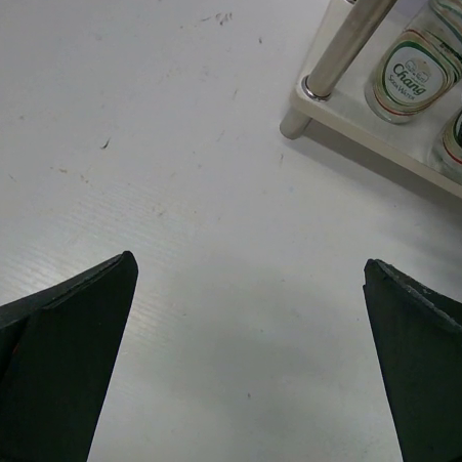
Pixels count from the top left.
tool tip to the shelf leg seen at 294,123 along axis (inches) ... 9.5
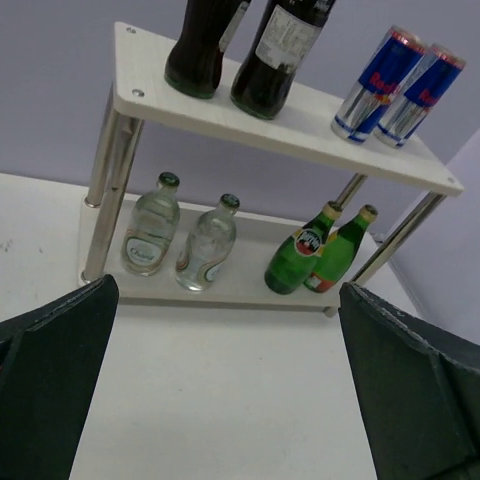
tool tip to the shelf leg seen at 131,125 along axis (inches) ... 9.8
